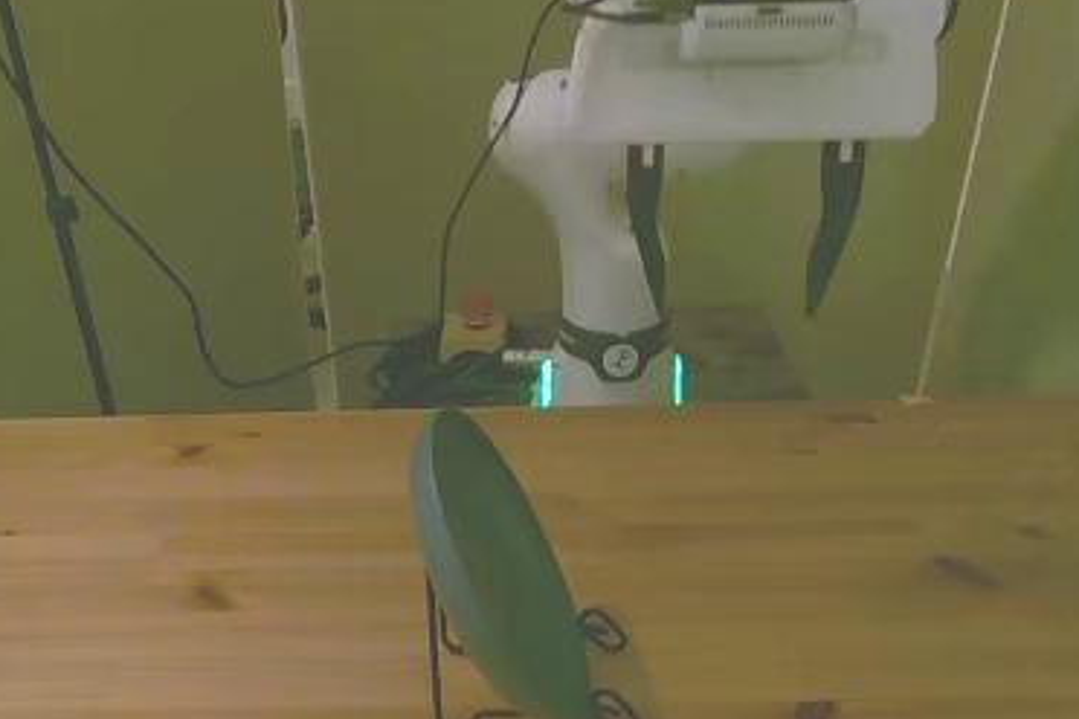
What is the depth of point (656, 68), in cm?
61.5
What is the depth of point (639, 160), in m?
0.64
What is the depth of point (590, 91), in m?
0.62
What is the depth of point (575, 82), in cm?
61.9
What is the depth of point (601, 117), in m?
0.63
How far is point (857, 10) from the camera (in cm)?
59.2
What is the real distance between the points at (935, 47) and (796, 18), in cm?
7.5
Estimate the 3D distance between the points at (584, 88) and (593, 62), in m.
0.01
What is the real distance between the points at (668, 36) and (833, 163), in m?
0.12
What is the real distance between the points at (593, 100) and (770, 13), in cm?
10.0
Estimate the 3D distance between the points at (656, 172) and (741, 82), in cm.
6.4
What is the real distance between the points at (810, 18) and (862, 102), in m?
0.05
